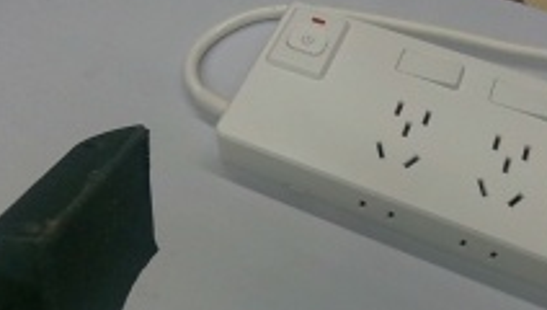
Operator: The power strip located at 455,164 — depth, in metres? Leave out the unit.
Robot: 0.230
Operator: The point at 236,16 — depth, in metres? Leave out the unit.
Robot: 0.299
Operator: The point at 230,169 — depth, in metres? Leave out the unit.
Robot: 0.262
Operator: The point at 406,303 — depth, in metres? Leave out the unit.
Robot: 0.228
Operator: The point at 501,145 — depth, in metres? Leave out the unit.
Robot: 0.233
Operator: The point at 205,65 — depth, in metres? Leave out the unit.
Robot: 0.291
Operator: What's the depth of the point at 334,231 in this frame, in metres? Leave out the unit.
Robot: 0.245
